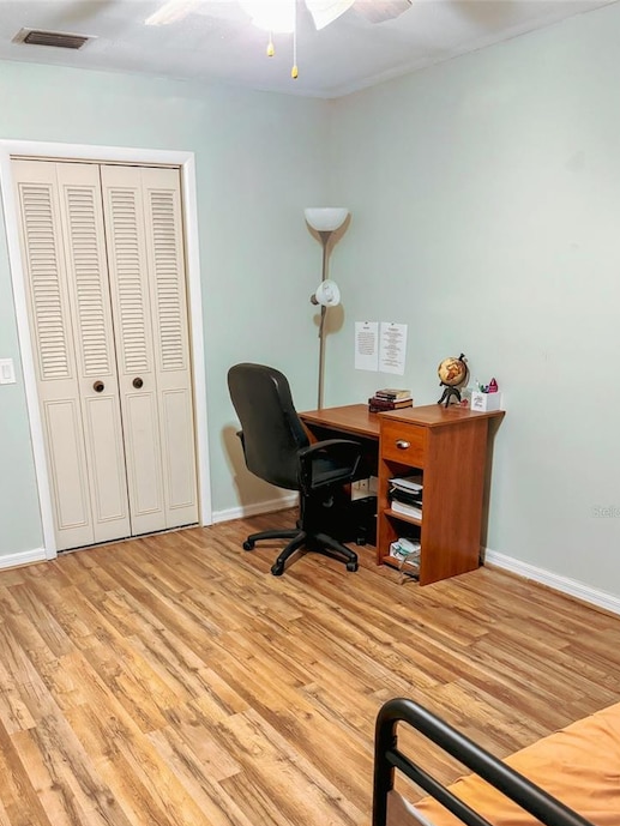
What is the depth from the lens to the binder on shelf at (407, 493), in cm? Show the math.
Opposite edges: (388, 492), (422, 492)
Actual size parallel to the image plane ≈ 17.2 cm
Apparent size = 422 − 388 = 34 px
Focal length ≈ 710 px
Depth = focal length × actual size / apparent size = 710 × 17.2 / 34 = 359.2 cm
